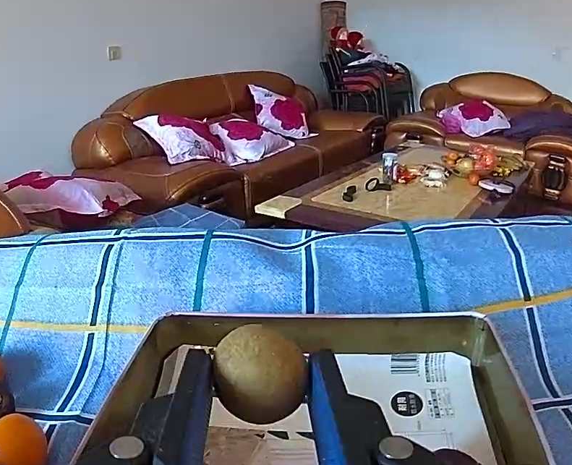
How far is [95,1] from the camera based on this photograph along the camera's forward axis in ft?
7.487

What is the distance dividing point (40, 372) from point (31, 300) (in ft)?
0.214

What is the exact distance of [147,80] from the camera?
8.967 feet

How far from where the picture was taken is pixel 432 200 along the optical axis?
5.058ft

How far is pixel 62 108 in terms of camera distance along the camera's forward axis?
227.8cm

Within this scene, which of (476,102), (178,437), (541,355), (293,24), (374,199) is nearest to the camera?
(178,437)

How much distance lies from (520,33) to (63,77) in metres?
3.695

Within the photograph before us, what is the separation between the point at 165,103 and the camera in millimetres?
2575

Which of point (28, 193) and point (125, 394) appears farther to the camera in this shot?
point (28, 193)

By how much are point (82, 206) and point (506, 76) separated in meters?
3.478

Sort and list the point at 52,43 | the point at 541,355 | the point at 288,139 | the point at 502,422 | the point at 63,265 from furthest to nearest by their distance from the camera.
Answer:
the point at 288,139
the point at 52,43
the point at 63,265
the point at 541,355
the point at 502,422

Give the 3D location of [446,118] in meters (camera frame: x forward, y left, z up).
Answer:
(3.181, -1.237, 0.876)

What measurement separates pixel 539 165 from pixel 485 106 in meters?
0.726

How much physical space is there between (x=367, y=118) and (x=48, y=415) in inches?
134.91

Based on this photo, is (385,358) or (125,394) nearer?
(125,394)

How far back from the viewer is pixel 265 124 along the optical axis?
2.932m

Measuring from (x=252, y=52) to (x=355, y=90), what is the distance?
962mm

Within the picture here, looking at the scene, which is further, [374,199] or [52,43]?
[52,43]

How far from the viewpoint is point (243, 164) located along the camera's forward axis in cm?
231.2

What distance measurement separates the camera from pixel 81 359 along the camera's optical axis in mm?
284

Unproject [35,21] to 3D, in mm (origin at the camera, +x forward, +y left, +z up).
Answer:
(2004, 1384, 1209)

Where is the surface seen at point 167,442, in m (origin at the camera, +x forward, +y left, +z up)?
(0.077, 0.023, -0.041)

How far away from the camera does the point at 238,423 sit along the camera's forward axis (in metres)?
0.235
